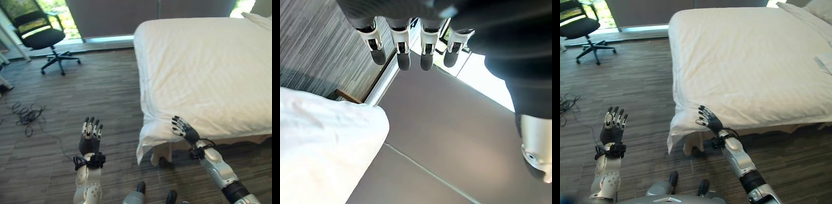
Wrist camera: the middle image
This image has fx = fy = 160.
measured depth of the point at 384,104:
1.44 m
the point at 511,72 / the point at 435,171 distance:
1.37 m
the point at 382,155 observed depth:
1.35 m
direct distance the point at 382,155–the point at 479,143:
0.81 m
line length the point at 384,104 to the point at 415,160:
0.54 m
